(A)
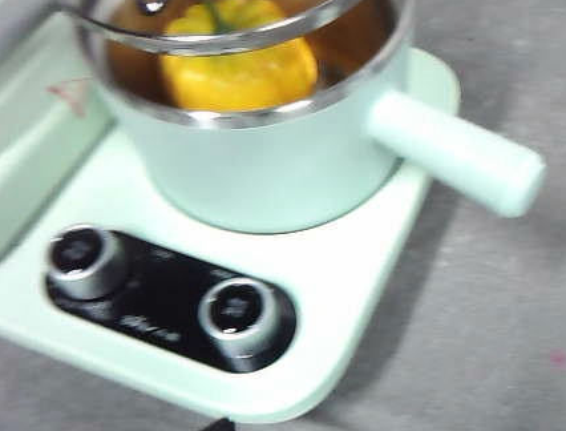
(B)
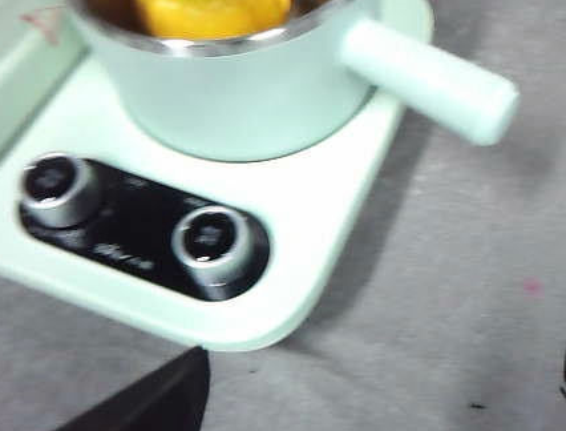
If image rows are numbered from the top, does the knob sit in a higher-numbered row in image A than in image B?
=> yes
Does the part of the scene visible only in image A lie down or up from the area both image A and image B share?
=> up
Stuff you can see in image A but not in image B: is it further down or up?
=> up
